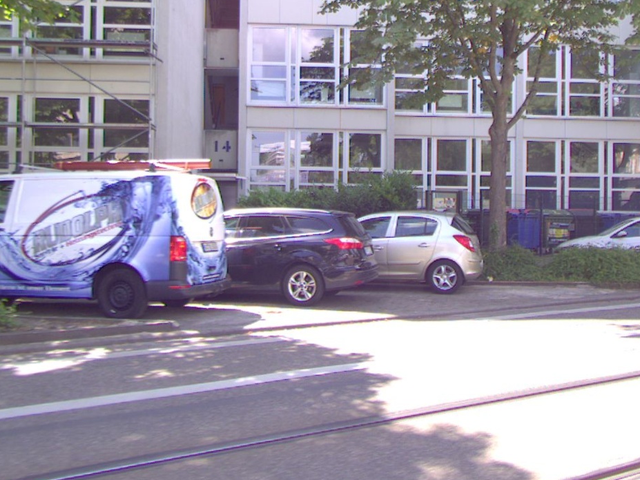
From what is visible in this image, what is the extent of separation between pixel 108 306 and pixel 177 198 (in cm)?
160

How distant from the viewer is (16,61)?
17.4 m

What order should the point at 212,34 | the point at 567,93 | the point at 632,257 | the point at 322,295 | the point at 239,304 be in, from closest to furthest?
the point at 239,304
the point at 322,295
the point at 632,257
the point at 212,34
the point at 567,93

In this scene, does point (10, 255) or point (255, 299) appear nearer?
point (10, 255)

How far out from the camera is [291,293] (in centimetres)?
1078

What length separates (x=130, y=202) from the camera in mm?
8980

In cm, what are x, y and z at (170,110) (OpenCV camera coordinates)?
(-421, -352, 1895)

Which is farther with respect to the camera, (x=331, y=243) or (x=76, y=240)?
(x=331, y=243)

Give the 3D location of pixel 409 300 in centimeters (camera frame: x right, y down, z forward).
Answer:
(140, 91, 1070)

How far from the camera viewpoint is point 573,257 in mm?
14062

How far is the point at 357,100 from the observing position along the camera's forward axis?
981 inches

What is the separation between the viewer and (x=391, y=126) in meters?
26.7

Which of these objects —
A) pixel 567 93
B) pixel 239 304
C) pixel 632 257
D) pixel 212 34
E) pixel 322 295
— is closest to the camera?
pixel 239 304

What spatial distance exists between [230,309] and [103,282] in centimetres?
182

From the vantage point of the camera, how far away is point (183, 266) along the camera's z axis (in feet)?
29.7

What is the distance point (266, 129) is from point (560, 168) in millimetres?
12046

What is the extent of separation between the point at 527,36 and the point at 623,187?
1531cm

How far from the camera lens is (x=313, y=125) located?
81.9 feet

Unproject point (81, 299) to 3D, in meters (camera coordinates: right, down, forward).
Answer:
(-3.70, 0.87, 10.67)

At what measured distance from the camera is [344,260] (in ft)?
34.9

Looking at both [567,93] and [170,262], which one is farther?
[567,93]

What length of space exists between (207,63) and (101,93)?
875 cm

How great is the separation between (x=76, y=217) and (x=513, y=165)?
21323mm
